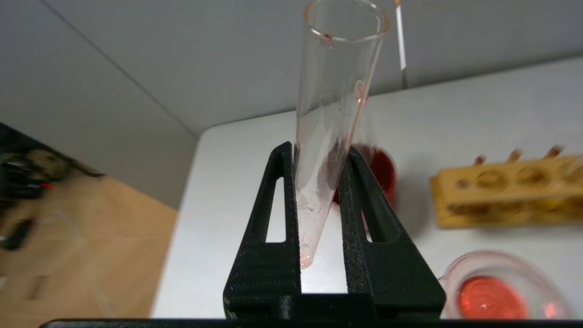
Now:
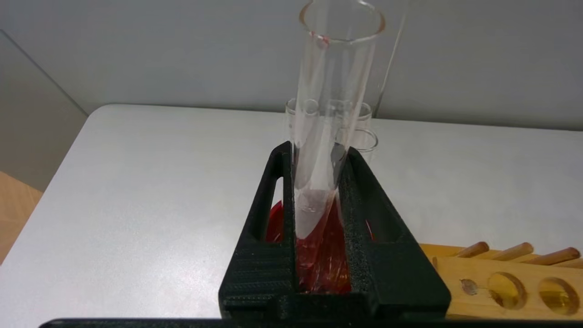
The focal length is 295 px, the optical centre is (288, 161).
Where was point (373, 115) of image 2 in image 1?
[400, 88]
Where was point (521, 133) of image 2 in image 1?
[544, 67]
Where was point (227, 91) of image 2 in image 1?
[287, 97]
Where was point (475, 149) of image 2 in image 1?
[498, 92]
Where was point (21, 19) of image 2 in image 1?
[158, 86]
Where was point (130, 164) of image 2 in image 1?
[232, 163]
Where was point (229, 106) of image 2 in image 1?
[291, 108]
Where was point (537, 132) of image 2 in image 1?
[561, 62]
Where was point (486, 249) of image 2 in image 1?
[481, 161]
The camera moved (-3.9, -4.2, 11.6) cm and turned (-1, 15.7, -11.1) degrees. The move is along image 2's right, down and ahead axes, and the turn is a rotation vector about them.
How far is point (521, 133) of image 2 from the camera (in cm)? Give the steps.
Same point in image 1: (544, 67)
Lens distortion: small
Corrected for the turn = (544, 67) rotated by (1, -15.7, 11.1) degrees = (439, 114)
Disparity in x = 439 - 521 = -82 px
Pixels from centre = 439 - 288 = 151 px
Depth = (focal length · move right - pixels from centre · move ahead) / disparity = (295 · (-3.9) - 151 · 11.6) / (-82) = (-1150.5 - 1751.6) / (-82) = -2902.1 / (-82) = 35.4 cm
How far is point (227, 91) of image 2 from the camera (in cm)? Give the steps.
Same point in image 1: (287, 97)
Lens distortion: small
Corrected for the turn = (287, 97) rotated by (1, -15.7, 11.1) degrees = (218, 82)
Disparity in x = 218 - 227 = -9 px, too small to triangulate
Depth by eye ≈ 37.1 cm
